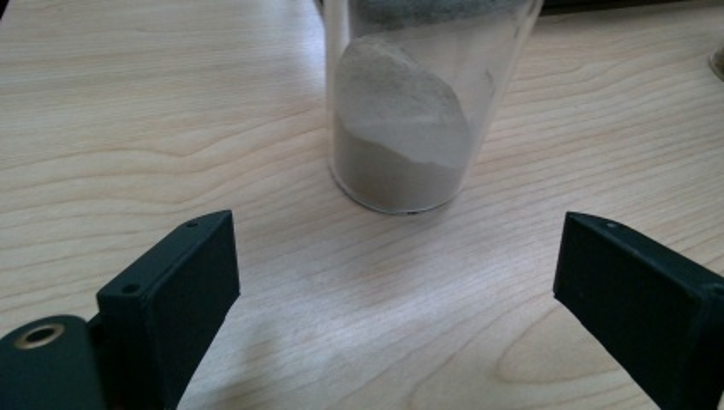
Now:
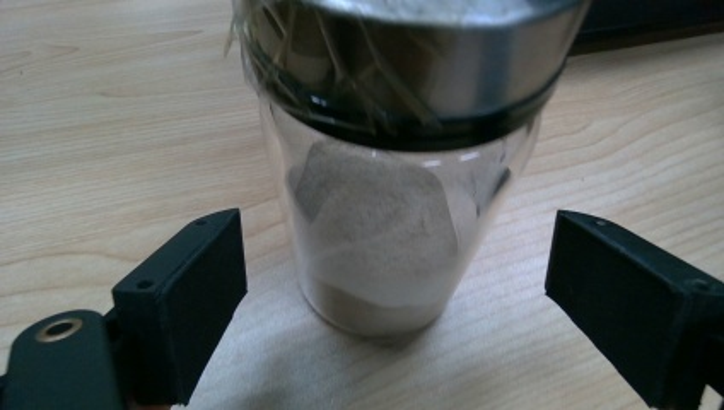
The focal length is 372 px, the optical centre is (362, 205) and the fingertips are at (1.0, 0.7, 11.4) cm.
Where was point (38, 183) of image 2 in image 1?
[88, 96]
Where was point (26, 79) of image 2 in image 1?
[66, 15]
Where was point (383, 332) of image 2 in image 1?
[406, 206]
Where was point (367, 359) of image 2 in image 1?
[391, 231]
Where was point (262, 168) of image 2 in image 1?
[291, 89]
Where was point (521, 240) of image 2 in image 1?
[524, 150]
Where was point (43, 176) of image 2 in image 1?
[91, 91]
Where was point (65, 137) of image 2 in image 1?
[108, 62]
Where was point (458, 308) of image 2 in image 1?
[469, 196]
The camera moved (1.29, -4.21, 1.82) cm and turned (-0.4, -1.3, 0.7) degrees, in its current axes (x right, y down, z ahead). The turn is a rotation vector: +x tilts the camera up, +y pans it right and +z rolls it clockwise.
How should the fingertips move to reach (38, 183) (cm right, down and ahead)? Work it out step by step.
Same point in image 1: (88, 96)
Lens distortion: small
With the camera's turn undone = (88, 96) rotated by (0.4, 1.3, -0.7) degrees = (99, 98)
Parallax in y = 98 − 183 = -85 px
Pixels from centre = 98 − 205 = -107 px
Depth = (focal length × move down − pixels from centre × move ahead) ÷ parallax = (372 × (-4.21) − (-107) × 1.82) ÷ (-85) = (-1566.12 − (-194.74)) ÷ (-85) = -1371.38 ÷ (-85) = 16.1 cm
Right of the camera ≈ -14.2 cm
Down from the camera ≈ -1.0 cm
From the fingertips = (right, down, depth) − fingertips = (-14.2, -1.0, 16.1) − (1.0, 0.7, 11.4) = (-15.2, -1.7, 4.7) cm
Between the fingers? no
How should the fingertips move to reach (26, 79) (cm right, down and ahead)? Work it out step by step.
Same point in image 1: (66, 15)
Lens distortion: small
With the camera's turn undone = (66, 15) rotated by (0.4, 1.3, -0.7) degrees = (76, 19)
Parallax in y = 19 − 79 = -60 px
Pixels from centre = 19 − 205 = -186 px
Depth = (focal length × move down − pixels from centre × move ahead) ÷ parallax = (372 × (-4.21) − (-186) × 1.82) ÷ (-60) = (-1566.12 − (-338.52)) ÷ (-60) = -1227.6 ÷ (-60) = 20.5 cm
Right of the camera ≈ -18.7 cm
Down from the camera ≈ -7.0 cm
From the fingertips = (right, down, depth) − fingertips = (-18.7, -7.0, 20.5) − (1.0, 0.7, 11.4) = (-19.7, -7.7, 9.1) cm
Between the fingers? no
